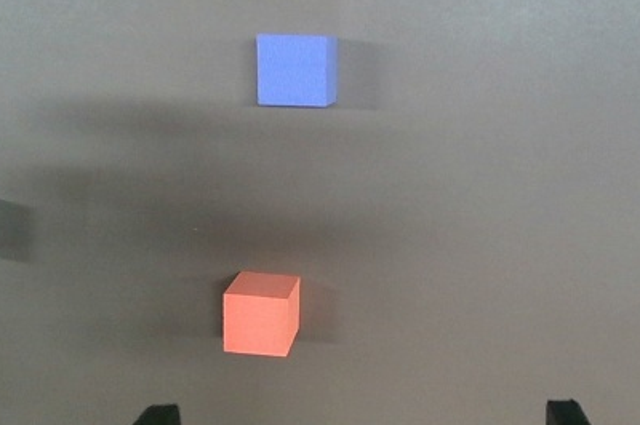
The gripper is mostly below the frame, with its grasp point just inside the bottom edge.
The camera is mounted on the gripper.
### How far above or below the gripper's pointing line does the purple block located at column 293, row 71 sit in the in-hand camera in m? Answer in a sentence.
Moving 0.116 m up aligns it.

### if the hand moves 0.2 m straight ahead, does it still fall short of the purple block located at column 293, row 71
Yes

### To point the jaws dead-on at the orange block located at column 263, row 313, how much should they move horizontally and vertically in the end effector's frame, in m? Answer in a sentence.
It's 0.120 m left and 0.108 m down in the gripper's frame.

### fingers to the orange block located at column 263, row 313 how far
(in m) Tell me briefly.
0.442 m in a straight line.

